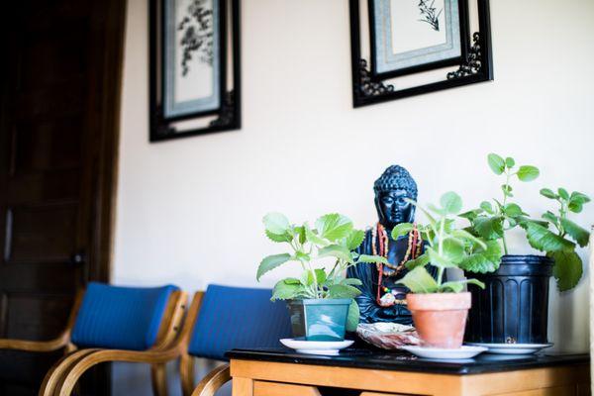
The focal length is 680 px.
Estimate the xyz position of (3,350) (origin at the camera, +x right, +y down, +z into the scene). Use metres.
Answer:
(-1.40, 0.73, 3.23)

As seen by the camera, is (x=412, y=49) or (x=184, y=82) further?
(x=184, y=82)

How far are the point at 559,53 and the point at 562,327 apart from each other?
858mm

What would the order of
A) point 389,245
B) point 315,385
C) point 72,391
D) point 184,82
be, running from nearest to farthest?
point 315,385 < point 389,245 < point 72,391 < point 184,82

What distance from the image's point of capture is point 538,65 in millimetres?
2189

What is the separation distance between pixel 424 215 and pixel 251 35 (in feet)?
3.84

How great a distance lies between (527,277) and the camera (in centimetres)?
184

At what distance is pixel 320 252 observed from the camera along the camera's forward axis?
6.20 feet

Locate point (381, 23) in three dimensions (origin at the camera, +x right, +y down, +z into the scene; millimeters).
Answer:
(317, -655, 2535)

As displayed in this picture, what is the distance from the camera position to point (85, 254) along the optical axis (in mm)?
3383

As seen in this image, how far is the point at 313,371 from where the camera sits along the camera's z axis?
1714 mm

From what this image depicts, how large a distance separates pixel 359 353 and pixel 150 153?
1837 millimetres

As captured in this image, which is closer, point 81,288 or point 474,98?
point 474,98

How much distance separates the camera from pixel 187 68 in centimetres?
318

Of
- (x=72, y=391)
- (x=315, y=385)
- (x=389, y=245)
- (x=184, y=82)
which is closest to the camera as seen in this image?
(x=315, y=385)

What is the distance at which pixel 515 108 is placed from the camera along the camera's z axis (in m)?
2.22

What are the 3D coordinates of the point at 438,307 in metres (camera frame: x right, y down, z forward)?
(0.33, 0.26, 1.59)

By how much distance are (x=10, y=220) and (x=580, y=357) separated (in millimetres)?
3056

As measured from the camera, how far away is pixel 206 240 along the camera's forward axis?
9.90ft

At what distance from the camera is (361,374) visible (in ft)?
5.32

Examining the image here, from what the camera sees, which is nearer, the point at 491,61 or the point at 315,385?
the point at 315,385

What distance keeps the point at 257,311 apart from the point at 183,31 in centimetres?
146

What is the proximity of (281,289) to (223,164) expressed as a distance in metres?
1.20
